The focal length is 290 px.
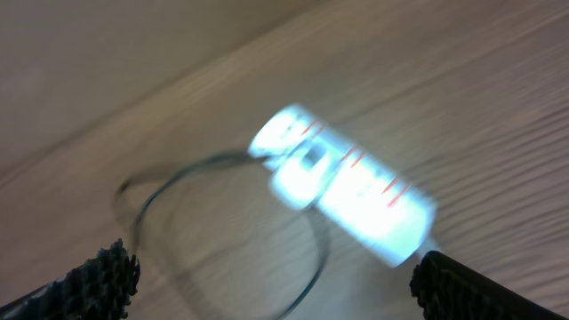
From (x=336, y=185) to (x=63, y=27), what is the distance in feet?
1.097

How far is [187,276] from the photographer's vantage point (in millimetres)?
355

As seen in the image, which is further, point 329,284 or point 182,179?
point 182,179

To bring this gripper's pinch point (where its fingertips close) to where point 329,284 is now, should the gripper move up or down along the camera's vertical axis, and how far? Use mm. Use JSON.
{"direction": "down", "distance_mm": 99}

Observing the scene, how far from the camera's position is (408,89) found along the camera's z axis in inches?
13.02

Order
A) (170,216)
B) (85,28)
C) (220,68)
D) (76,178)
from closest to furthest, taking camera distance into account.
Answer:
(85,28)
(170,216)
(220,68)
(76,178)

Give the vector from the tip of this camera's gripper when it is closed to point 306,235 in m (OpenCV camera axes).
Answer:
(0.028, 0.051, 0.232)

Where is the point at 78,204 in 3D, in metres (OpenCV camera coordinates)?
(-0.306, 0.068, 0.430)

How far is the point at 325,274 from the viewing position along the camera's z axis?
31.1cm

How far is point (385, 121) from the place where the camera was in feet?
1.082

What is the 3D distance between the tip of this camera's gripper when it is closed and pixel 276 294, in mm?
254

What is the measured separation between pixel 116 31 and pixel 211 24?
0.109m

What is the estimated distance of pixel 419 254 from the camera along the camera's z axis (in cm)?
28.9

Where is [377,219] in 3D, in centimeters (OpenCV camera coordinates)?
(9.5, 6.0, 28.5)

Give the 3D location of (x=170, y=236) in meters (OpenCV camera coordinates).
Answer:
(-0.145, 0.101, 0.374)

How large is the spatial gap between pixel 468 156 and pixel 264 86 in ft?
0.829

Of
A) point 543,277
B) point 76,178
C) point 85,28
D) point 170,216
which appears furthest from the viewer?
point 76,178

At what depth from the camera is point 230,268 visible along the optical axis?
342 millimetres

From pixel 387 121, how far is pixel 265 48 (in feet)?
0.637

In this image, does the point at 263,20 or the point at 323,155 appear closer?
the point at 323,155

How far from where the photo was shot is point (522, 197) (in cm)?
27.9

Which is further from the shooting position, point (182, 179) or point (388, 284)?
point (182, 179)

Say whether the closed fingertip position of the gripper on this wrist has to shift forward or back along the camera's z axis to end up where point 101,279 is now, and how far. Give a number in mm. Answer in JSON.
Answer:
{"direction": "back", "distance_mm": 19}

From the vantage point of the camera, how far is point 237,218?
35.4 centimetres

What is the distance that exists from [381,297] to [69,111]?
1.567 ft

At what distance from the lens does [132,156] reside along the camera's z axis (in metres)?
0.422

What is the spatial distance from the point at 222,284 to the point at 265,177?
136 millimetres
